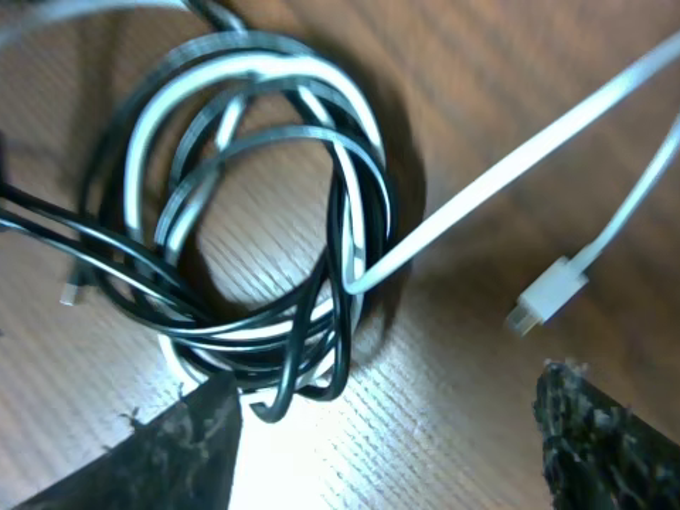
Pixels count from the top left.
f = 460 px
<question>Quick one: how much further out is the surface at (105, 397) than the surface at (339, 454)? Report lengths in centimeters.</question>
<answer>approximately 2.4 cm</answer>
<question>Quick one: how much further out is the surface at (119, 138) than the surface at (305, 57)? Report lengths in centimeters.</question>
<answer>approximately 2.6 cm</answer>
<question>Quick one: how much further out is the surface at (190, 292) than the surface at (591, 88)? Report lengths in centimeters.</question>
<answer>approximately 3.2 cm</answer>
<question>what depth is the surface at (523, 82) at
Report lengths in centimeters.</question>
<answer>approximately 12.9 cm</answer>
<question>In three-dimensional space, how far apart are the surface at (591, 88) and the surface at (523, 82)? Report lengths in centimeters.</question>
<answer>approximately 1.9 cm</answer>
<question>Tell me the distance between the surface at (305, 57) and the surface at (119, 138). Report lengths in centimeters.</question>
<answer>approximately 7.4 cm</answer>
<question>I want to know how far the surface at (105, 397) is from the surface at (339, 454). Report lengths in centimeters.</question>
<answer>approximately 8.8 cm</answer>
